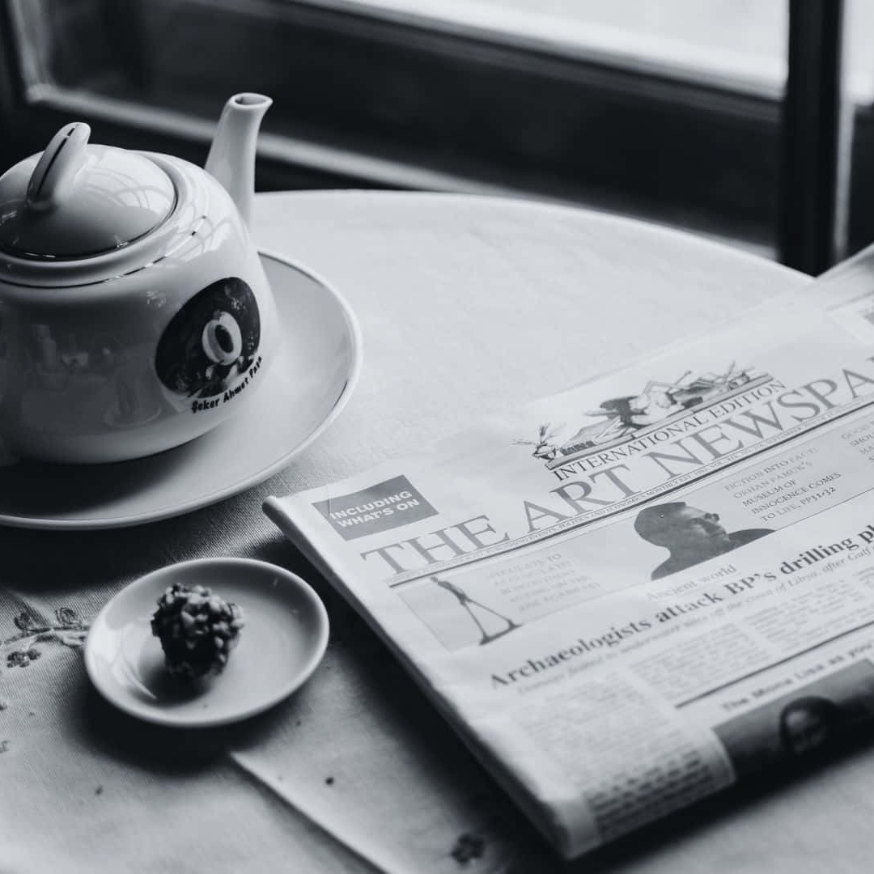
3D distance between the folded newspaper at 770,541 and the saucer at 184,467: 19.7 centimeters
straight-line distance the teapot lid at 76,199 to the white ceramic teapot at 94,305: 3.4 centimeters
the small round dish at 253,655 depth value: 63.3 centimeters
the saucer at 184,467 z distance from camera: 70.2 centimeters
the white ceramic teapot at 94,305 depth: 65.1 centimeters
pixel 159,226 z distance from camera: 66.3 centimeters
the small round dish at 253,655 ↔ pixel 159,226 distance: 14.0 centimeters
